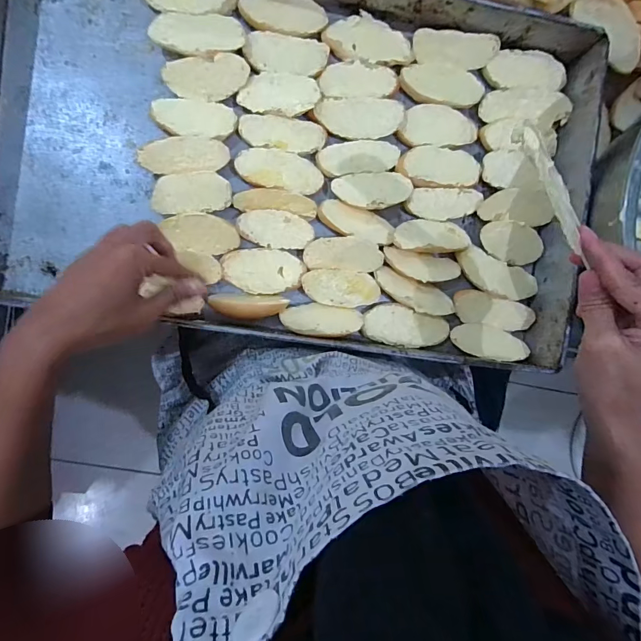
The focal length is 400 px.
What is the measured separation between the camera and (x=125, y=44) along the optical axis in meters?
0.414

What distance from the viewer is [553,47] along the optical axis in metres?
0.435

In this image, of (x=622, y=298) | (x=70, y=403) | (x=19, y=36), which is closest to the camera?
(x=622, y=298)

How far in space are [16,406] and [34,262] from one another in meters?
0.218

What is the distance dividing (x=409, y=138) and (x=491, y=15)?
139 mm

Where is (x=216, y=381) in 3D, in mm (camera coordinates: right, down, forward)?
(-106, 62, 406)

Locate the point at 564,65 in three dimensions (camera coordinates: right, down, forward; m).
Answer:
(0.279, -0.292, 0.458)

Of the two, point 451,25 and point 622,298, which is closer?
point 622,298

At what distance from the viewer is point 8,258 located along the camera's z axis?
0.412 metres

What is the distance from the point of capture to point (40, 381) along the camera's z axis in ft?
0.874

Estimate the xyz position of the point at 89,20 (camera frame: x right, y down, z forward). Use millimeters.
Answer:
(-235, -305, 407)

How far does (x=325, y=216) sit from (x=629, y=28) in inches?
14.57

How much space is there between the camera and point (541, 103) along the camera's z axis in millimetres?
449

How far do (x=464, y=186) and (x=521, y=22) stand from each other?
16.9 centimetres

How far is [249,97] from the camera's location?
0.417 meters

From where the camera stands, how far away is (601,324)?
0.911ft

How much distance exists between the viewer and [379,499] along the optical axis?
0.145 metres

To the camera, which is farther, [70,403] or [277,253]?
[70,403]

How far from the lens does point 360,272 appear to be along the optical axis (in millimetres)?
440

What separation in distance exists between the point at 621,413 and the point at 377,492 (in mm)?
231

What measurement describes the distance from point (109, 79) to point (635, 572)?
0.557 meters

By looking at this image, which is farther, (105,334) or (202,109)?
(202,109)

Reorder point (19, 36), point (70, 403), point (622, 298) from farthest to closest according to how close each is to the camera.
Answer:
point (70, 403)
point (19, 36)
point (622, 298)
